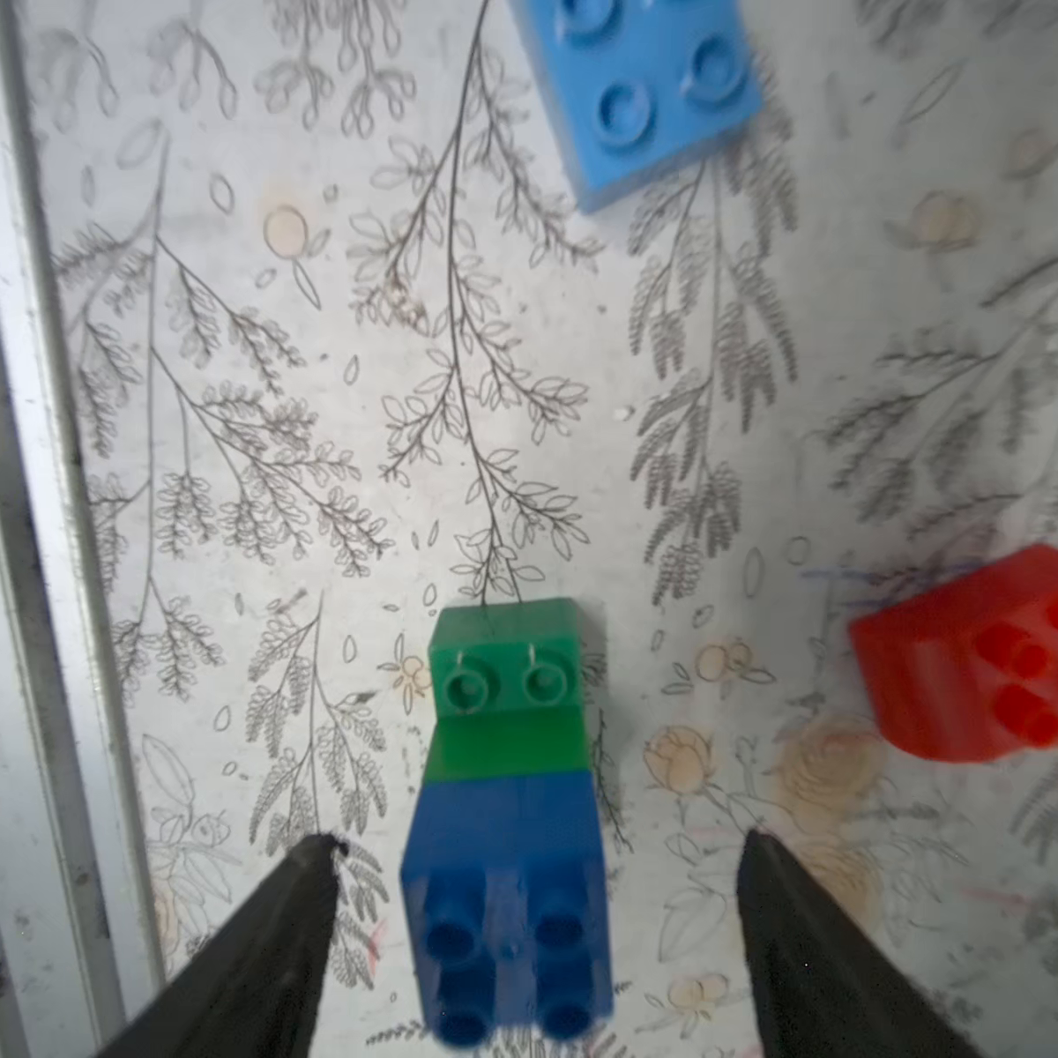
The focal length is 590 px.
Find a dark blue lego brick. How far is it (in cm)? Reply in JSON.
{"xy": [506, 905], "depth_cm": 8.8}
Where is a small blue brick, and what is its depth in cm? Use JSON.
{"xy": [642, 68], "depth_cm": 9.8}
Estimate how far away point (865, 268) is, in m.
0.124
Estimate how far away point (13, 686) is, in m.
0.145
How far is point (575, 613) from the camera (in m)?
0.131
